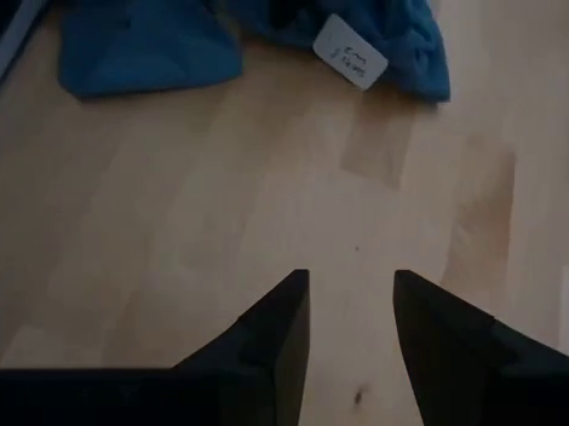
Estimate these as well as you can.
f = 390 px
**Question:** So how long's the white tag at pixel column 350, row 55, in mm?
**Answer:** 50 mm

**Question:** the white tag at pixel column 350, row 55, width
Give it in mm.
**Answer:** 30 mm

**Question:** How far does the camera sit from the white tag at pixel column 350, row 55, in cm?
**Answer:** 26.4 cm

